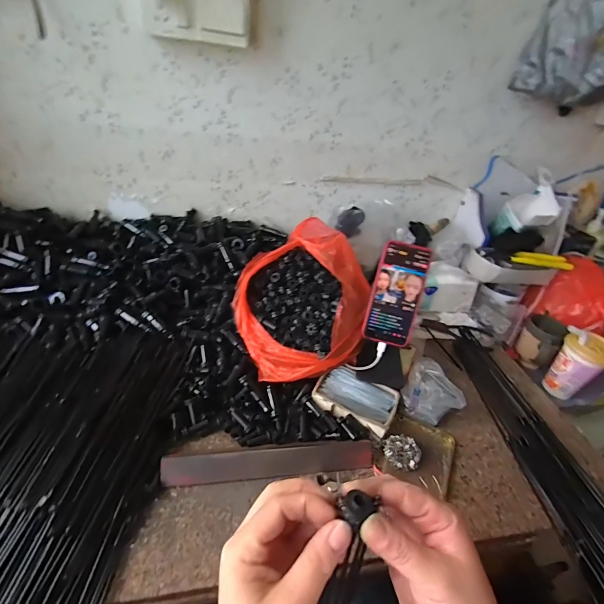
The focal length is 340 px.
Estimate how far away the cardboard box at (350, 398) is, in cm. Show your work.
Edges: (318, 380), (393, 417)
True span across the view ≈ 13.5 cm
Span in the image = √((393 − 318)² + (417 − 380)²) = 84 px
Depth = focal length × true span / span in the image = 340 × 13.5 / 84 = 54.6 cm
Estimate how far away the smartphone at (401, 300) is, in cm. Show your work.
Edges: (409, 243), (383, 343)
True span across the view ≈ 16.5 cm
Span in the image = √((409 − 383)² + (343 − 243)²) = 103 px
Depth = focal length × true span / span in the image = 340 × 16.5 / 103 = 54.5 cm
